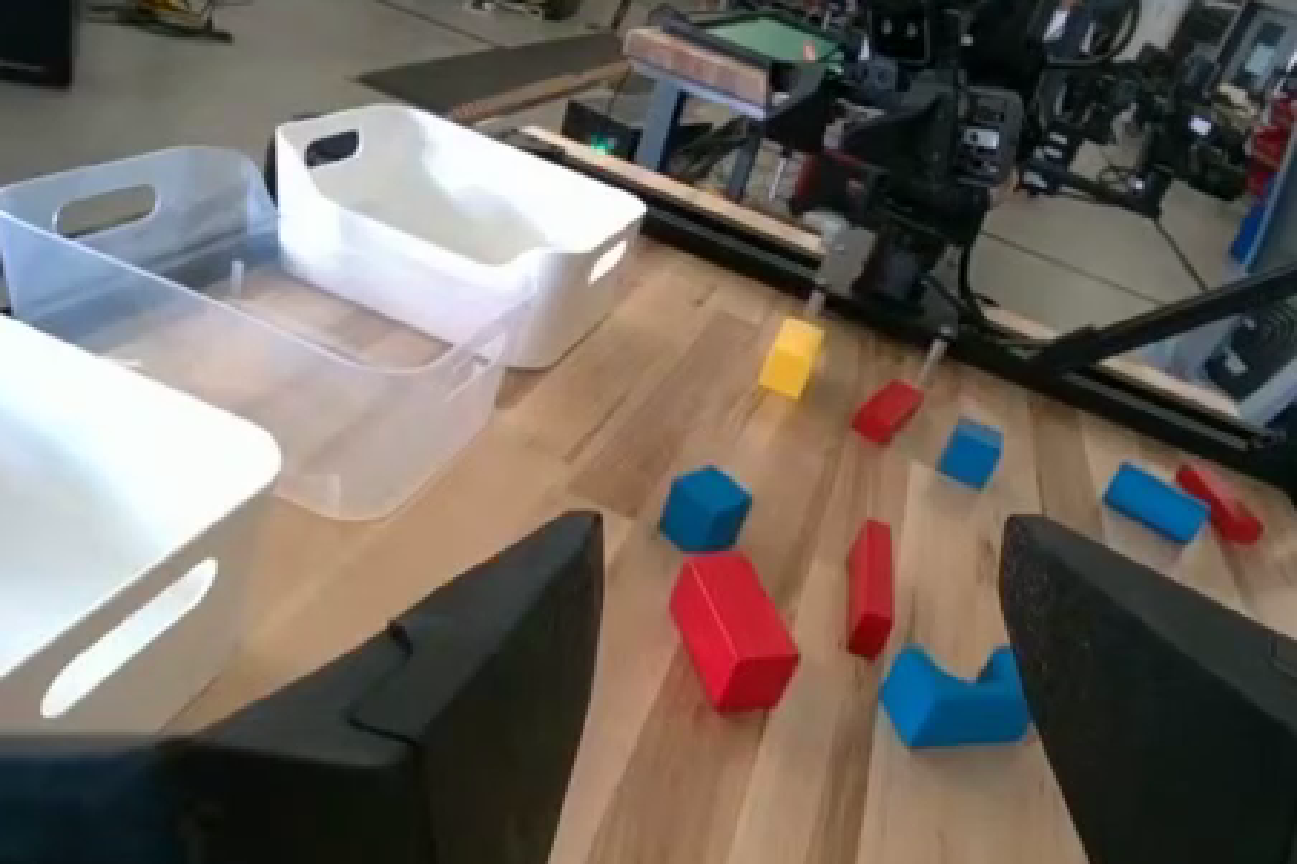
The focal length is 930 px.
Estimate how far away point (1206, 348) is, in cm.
203.6
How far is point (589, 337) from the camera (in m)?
0.601
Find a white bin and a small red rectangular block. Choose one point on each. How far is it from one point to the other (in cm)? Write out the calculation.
White bin: at (431, 208), depth ≈ 64.0 cm
Small red rectangular block: at (1235, 523), depth ≈ 64.2 cm
Gap in the image plane ≈ 59.8 cm
Depth gap = 64.2 − 64.0 = 0.2 cm
Distance = √(gap in the image plane² + depth gap²) = √(59.8² + 0.2²) = 59.8 cm
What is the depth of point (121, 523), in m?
0.320
